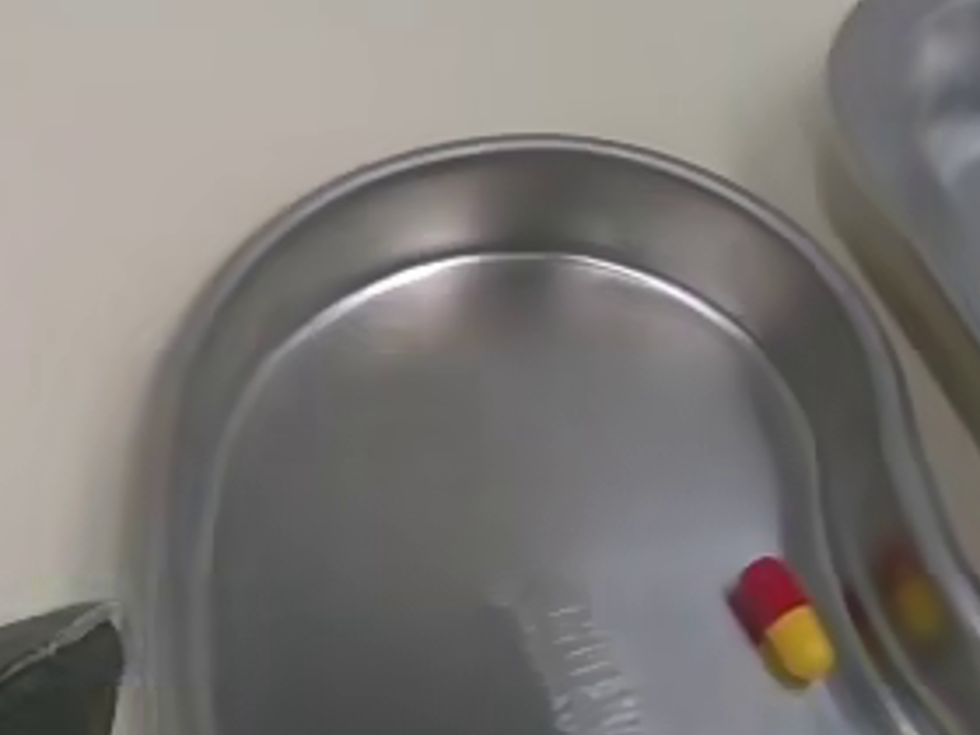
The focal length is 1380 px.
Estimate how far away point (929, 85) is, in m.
0.260
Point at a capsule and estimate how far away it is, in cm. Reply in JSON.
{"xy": [778, 614], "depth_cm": 20.4}
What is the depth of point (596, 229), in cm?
23.3
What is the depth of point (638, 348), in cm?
22.9
